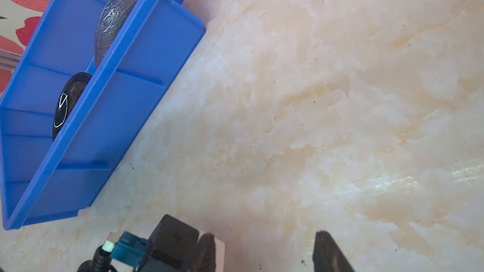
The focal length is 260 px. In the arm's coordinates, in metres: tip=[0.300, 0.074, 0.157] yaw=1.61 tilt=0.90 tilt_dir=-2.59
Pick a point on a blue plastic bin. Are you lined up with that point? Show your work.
Blue plastic bin: pixel (52, 176)
Spot straight below the gripper: (353, 210)
Error right in the picture ≈ -0.352 m
Error up in the picture ≈ 0.030 m
Picture right, in the arm's axes = (cos(yaw), sin(yaw)) = (cos(1.61), sin(1.61)) = (-0.039, 0.999)
Picture up, in the arm's axes = (-sin(yaw), cos(yaw)) = (-0.999, -0.039)
Move = error right · picture right + error up · picture up = -0.352 · (-0.039, 0.999) + 0.030 · (-0.999, -0.039) = (-0.016, -0.353) m
Target = tip + move = (0.300, 0.074) + (-0.016, -0.353) = (0.284, -0.279) m
Length of the move = √((-0.016)² + (-0.353)²) = 0.353 m
Lined up (within 0.02 m)? 0.353 ≥ 0.02, so no
